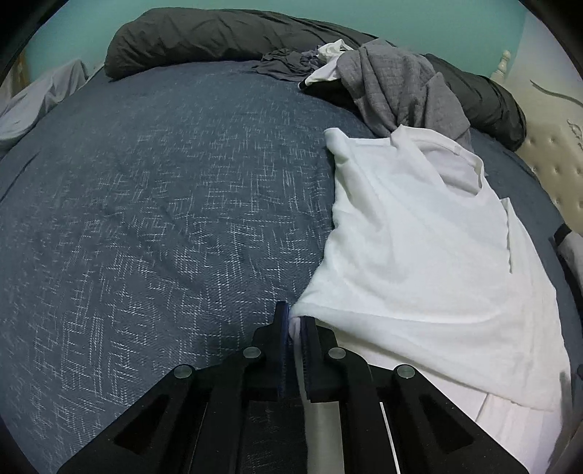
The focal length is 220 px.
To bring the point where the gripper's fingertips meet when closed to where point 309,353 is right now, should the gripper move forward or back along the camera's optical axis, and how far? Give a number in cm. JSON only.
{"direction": "back", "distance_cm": 5.0}

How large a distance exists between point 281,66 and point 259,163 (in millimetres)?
411

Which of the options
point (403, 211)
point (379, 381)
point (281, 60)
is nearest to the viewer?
point (379, 381)

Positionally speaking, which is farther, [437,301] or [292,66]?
[292,66]

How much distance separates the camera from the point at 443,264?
0.158m

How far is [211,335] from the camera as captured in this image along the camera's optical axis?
10.7cm

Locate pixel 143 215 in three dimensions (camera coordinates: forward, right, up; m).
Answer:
(0.140, -0.113, 0.024)

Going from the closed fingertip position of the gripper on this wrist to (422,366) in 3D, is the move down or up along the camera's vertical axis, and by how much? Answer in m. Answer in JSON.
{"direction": "down", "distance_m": 0.041}

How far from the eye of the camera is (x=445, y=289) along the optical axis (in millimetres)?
144

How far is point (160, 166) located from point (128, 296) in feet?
0.432

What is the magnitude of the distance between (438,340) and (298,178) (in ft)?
0.567

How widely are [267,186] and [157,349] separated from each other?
0.146 m

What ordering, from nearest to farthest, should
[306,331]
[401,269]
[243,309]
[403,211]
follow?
1. [306,331]
2. [243,309]
3. [401,269]
4. [403,211]

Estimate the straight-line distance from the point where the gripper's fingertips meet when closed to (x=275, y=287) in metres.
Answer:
0.014

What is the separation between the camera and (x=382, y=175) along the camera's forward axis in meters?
0.212

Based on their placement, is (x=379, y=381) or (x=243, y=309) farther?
(x=243, y=309)

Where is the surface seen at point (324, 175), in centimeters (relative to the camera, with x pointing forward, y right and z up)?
(19.8, 3.0, 6.5)

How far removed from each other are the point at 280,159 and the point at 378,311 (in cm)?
16.1

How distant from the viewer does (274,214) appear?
0.164 metres

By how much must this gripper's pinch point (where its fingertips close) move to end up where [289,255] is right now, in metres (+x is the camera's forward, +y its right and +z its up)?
(0.016, -0.002, 0.029)

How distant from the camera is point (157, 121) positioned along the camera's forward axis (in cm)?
22.3

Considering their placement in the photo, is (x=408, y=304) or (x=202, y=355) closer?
(x=202, y=355)

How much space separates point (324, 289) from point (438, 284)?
0.097 meters

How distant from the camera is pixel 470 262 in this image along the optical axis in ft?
0.547

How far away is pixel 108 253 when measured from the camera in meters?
0.115

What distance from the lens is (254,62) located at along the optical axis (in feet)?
1.401

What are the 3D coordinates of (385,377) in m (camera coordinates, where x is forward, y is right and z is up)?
(0.065, 0.034, -0.048)
